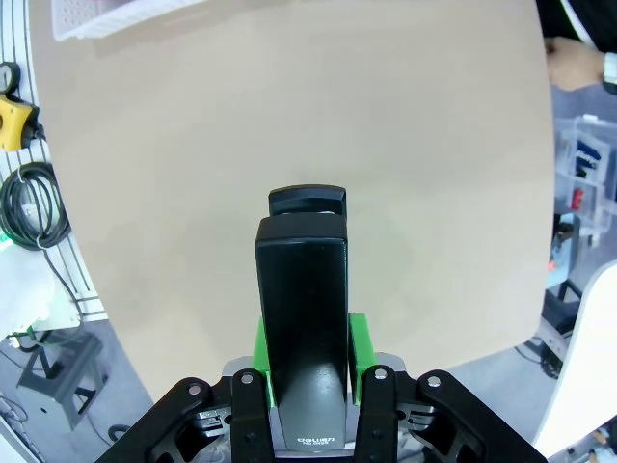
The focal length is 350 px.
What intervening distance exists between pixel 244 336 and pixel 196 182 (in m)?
0.196

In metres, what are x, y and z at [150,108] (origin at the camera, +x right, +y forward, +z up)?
(-0.160, 0.314, 0.131)

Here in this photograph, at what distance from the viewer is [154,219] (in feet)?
1.170

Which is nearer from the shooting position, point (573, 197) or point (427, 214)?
point (427, 214)

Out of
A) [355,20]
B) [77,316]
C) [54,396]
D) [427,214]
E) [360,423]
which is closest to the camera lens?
[360,423]

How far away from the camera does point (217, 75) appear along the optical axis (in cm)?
30.9

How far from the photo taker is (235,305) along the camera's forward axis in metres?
0.401

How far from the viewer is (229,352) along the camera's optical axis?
0.427m

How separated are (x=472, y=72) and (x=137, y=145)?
1.194ft

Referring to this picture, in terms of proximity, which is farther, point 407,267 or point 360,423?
point 407,267

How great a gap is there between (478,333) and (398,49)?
1.256ft

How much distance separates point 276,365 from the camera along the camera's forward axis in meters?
0.109

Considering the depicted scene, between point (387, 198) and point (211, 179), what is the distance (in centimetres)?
18.5

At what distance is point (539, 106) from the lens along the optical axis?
0.332m

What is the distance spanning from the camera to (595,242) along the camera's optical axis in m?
1.436

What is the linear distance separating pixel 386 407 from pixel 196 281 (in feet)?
1.094

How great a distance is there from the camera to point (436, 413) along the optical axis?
0.299 feet

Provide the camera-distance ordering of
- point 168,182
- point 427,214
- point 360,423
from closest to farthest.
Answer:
point 360,423, point 168,182, point 427,214

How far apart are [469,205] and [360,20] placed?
0.236 m

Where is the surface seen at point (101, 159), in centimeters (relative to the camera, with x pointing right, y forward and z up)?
(-22.5, 32.8, 8.5)

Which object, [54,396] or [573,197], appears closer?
[54,396]

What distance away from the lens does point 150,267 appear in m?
0.377

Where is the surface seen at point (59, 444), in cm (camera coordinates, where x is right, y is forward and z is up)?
(-179.5, 172.8, -148.2)
